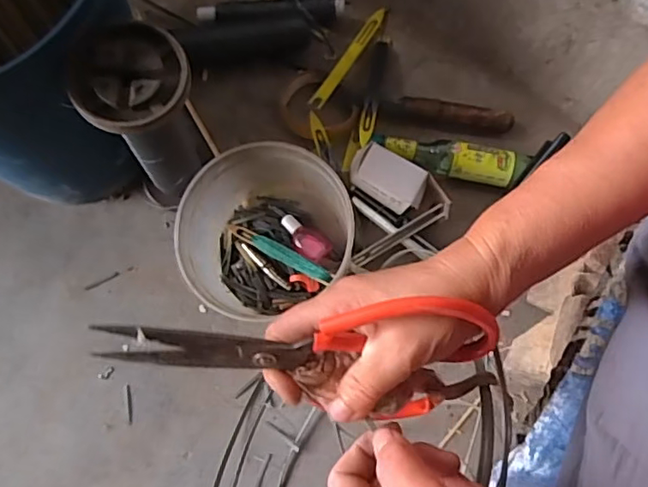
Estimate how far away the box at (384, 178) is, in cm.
60.0
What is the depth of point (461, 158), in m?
0.61
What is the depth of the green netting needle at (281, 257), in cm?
58.1
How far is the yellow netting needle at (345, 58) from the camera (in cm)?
67.2
